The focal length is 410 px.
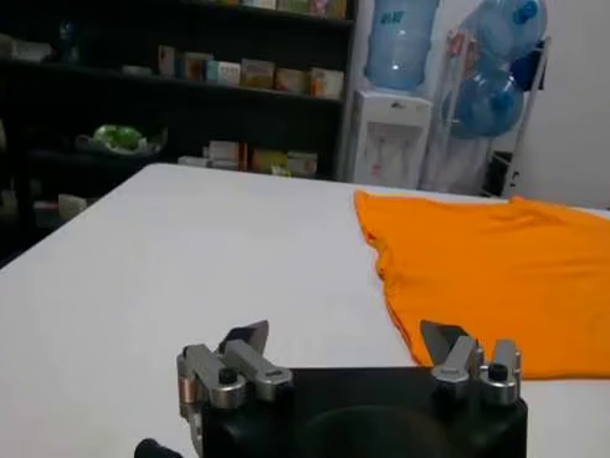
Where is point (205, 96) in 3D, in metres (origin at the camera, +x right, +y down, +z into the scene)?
(-0.477, -0.639, 2.008)

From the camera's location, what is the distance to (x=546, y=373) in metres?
0.329

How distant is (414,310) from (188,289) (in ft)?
0.741

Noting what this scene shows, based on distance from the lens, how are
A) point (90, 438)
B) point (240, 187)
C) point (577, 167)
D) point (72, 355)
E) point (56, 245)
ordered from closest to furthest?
point (90, 438)
point (72, 355)
point (56, 245)
point (240, 187)
point (577, 167)

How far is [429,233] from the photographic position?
0.591 metres

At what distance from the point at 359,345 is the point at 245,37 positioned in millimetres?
1887

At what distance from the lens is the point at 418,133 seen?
67.43 inches

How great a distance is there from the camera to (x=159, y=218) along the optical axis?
55.7cm

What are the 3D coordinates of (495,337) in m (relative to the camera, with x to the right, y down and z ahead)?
(0.180, 0.103, 0.373)

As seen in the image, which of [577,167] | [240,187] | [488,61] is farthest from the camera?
[577,167]

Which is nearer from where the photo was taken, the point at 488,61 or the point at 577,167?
the point at 488,61

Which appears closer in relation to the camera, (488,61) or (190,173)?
(190,173)

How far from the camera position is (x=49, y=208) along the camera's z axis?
2059 mm

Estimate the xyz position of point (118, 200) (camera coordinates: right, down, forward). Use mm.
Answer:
(-267, -40, 602)

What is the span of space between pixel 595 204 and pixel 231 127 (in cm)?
206.5

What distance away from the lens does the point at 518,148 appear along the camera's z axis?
69.21 inches

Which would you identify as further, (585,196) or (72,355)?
(585,196)

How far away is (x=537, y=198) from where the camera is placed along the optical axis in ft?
7.251

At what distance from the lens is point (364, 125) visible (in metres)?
1.688

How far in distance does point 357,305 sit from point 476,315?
0.403 ft

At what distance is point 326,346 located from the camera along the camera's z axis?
0.348m

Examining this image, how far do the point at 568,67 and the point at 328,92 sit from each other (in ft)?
4.042

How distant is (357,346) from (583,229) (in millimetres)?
541
